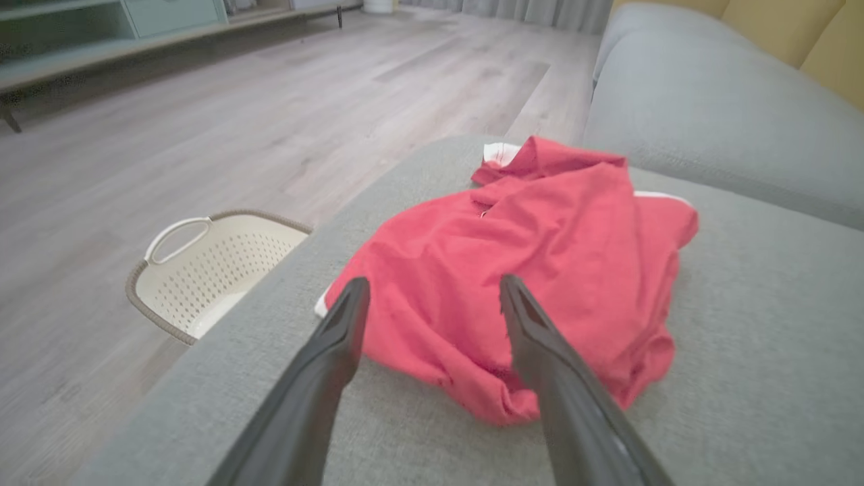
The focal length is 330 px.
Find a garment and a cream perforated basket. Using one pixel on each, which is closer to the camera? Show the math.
Garment: pixel (541, 270), depth ≈ 16.7 cm
Cream perforated basket: pixel (215, 270), depth ≈ 60.4 cm
Comparison: 16.7 < 60.4
Closer: garment
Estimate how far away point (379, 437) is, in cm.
14.5
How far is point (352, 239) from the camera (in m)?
0.249
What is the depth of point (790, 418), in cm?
14.7
